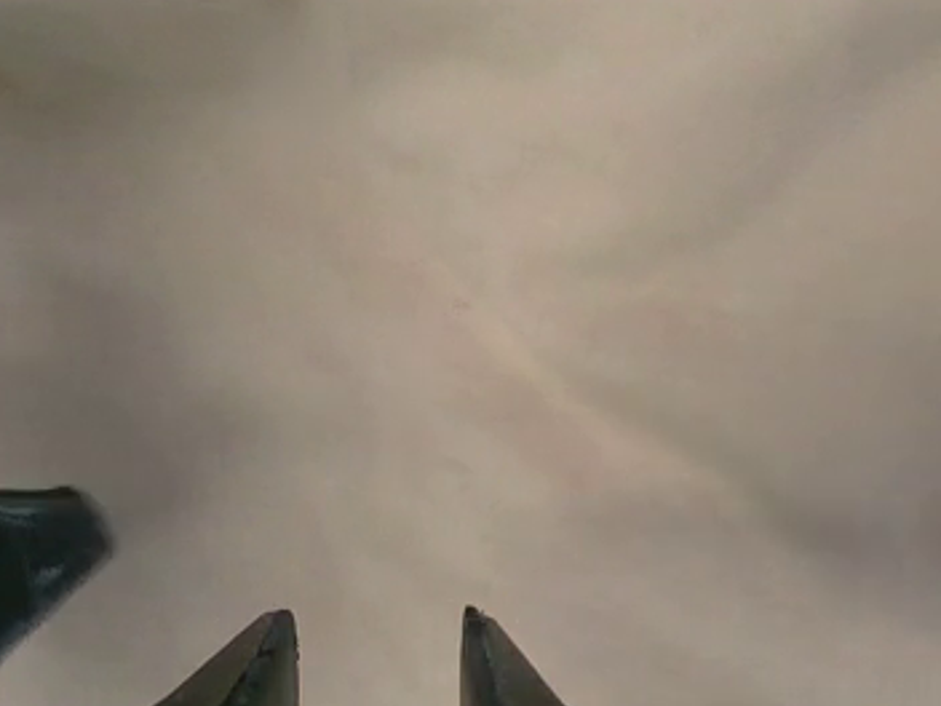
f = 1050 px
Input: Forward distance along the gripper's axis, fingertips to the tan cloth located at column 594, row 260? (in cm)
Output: Around 7.8 cm.
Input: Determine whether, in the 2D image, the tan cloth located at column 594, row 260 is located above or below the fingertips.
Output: Above.
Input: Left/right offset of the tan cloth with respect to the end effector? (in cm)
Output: Right 3.8 cm.
